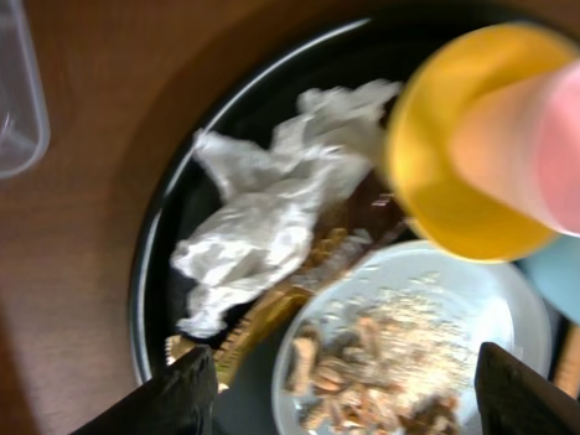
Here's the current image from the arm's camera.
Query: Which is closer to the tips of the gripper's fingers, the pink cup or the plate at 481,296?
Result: the pink cup
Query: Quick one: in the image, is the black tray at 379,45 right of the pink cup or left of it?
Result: left
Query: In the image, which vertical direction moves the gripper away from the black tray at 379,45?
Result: down
